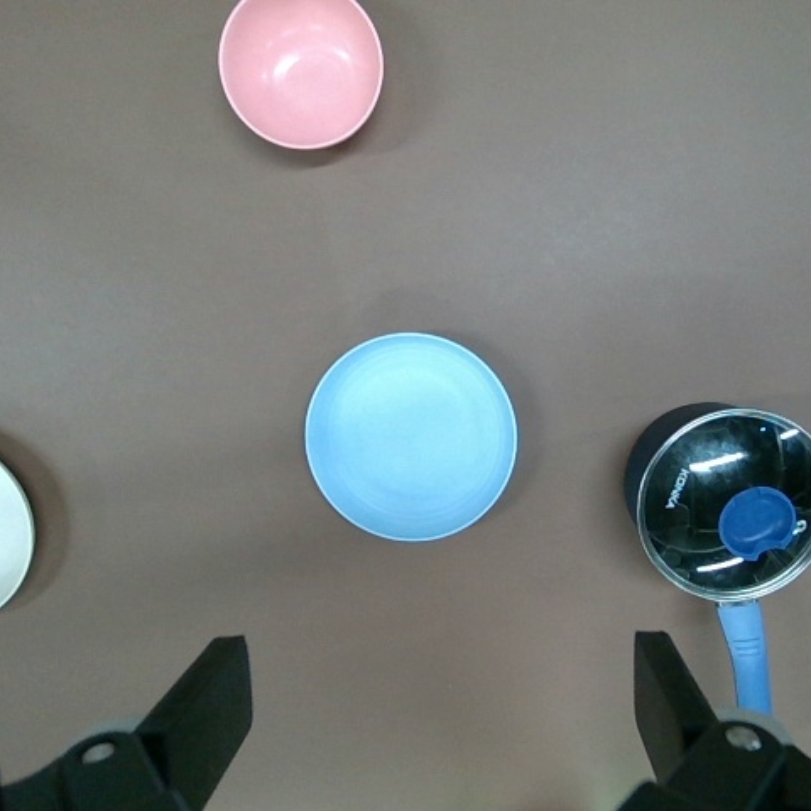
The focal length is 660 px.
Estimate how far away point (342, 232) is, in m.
0.613
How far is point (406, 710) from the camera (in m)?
0.678
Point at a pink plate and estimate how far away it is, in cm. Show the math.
Location: (299, 59)
Opposite edges: (220, 74), (382, 74)
Span in the image = 382 − 220 = 162 px
Physical span ≈ 13.9 cm
Distance = focal length × physical span / span in the image = 660 × 13.9 / 162 = 56.6 cm
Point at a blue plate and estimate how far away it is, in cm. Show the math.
Location: (411, 438)
Opposite edges: (306, 437), (516, 437)
Span in the image = 516 − 306 = 210 px
Physical span ≈ 19.9 cm
Distance = focal length × physical span / span in the image = 660 × 19.9 / 210 = 62.5 cm
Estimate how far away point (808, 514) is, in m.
0.555
